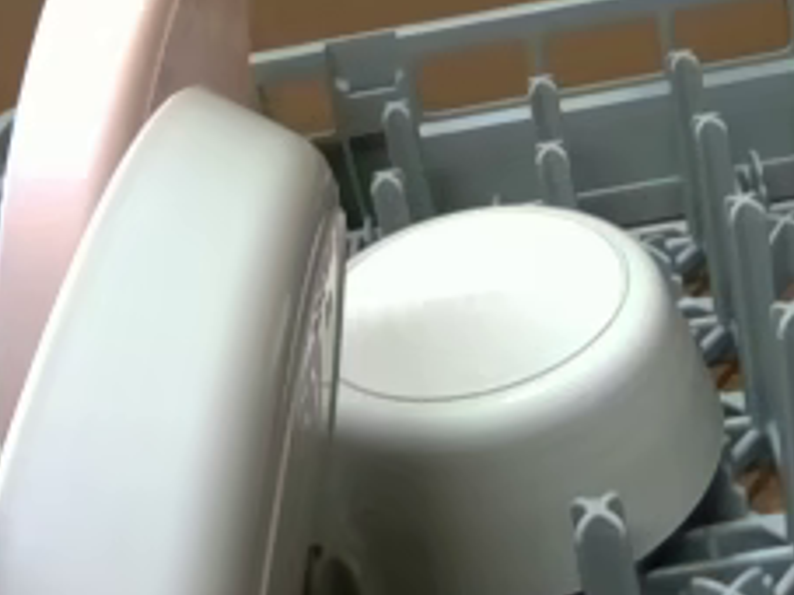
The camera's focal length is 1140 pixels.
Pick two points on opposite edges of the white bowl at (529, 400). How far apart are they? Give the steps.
Real size ≈ 10.4 cm
Edges: (460, 214), (574, 593)
Size in pixels = sqrt((574 - 460)^2 + (593 - 214)^2) = 396 px
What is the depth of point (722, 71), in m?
0.46
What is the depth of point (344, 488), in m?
0.26
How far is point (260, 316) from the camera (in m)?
0.11
